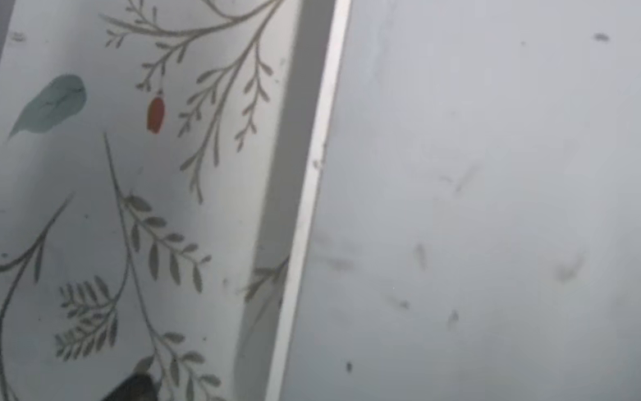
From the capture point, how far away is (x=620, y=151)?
0.261 ft

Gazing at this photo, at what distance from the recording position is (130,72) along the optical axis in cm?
15.7

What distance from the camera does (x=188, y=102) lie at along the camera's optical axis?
0.485ft

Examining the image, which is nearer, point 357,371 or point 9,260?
point 357,371

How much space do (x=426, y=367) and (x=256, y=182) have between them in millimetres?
60

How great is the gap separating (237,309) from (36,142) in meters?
0.08

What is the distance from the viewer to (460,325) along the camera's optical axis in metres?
0.10

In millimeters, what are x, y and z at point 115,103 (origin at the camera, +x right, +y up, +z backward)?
(-53, 25, -160)

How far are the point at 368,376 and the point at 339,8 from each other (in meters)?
0.06

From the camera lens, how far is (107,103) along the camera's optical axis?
0.16 meters

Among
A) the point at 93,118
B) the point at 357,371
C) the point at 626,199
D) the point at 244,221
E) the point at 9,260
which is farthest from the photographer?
the point at 9,260

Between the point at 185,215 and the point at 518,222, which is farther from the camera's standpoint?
the point at 185,215

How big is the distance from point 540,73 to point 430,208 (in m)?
0.03

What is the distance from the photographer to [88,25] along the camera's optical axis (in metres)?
0.16

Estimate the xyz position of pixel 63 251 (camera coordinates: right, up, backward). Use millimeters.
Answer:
(-67, -11, -174)

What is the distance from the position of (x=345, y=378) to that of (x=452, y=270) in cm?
2.8

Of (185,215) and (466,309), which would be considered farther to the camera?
(185,215)

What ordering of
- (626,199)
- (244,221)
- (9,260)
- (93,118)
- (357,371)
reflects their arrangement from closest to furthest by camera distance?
(626,199) < (357,371) < (244,221) < (93,118) < (9,260)

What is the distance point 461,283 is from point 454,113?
27 mm

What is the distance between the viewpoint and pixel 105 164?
164 millimetres

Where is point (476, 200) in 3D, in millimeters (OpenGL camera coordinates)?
(27, 0, -92)

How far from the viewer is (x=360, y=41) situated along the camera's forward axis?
0.324 ft

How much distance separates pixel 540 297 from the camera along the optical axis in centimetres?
8.9
